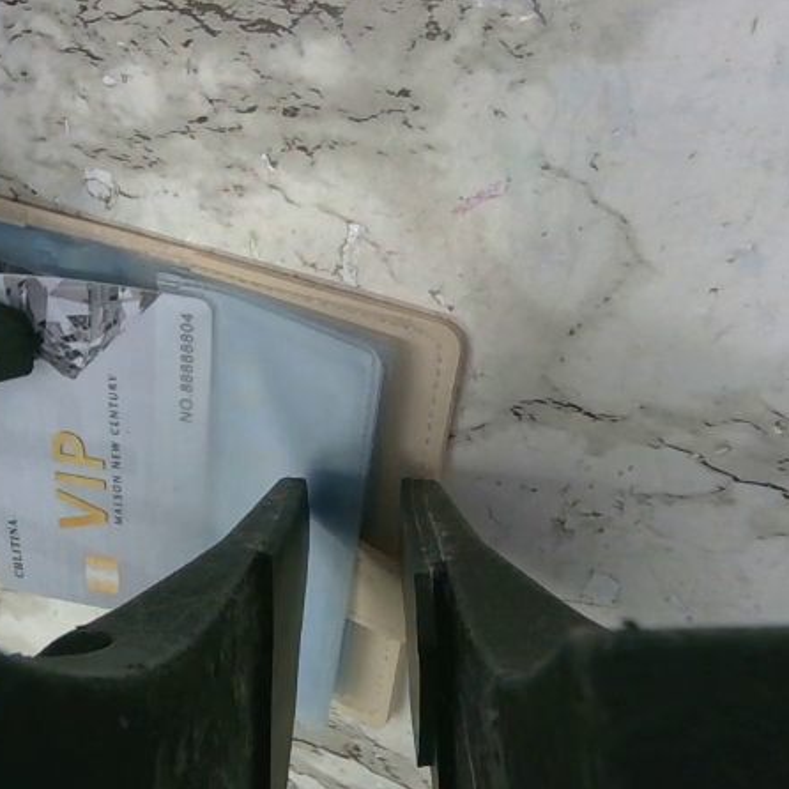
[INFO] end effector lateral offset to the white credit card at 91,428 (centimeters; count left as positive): 6.0
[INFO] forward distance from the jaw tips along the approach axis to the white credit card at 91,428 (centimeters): 2.4
